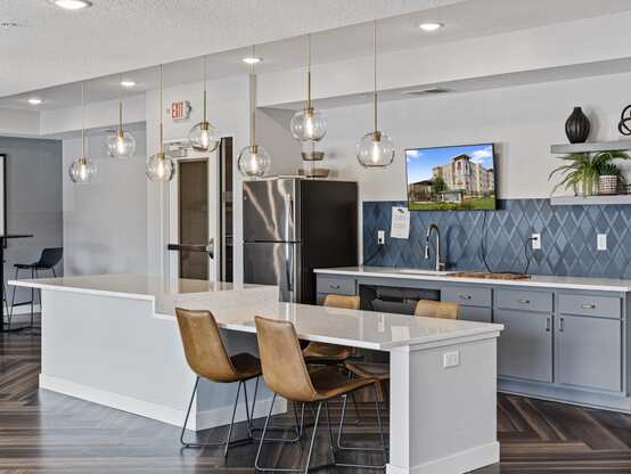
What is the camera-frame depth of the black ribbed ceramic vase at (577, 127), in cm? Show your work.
Opposite edges: (577, 106), (577, 143)
True size across the line of sight ≈ 27.6 cm
Size in the image = 143 − 106 = 37 px
Focal length ≈ 880 px
Depth = focal length × true size ÷ size in the image = 880 × 27.6 ÷ 37 = 656.4 cm
